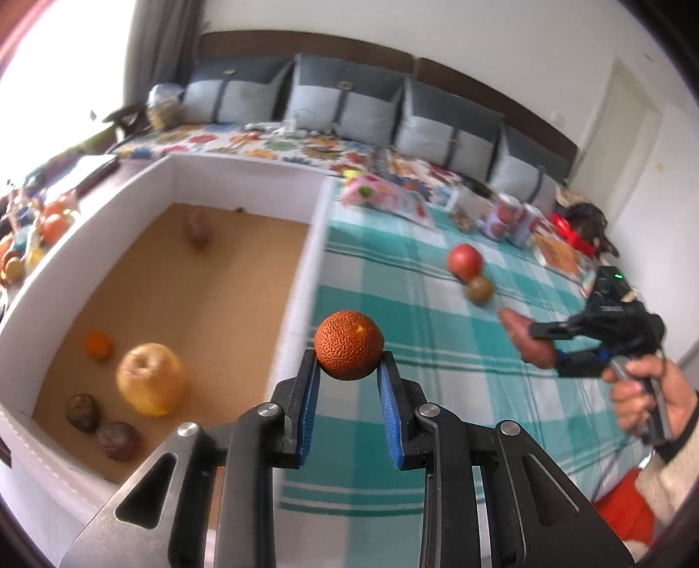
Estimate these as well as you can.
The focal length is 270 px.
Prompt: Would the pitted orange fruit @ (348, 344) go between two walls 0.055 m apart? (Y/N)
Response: Y

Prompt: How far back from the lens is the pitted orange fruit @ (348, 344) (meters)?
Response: It's about 0.104 m away.

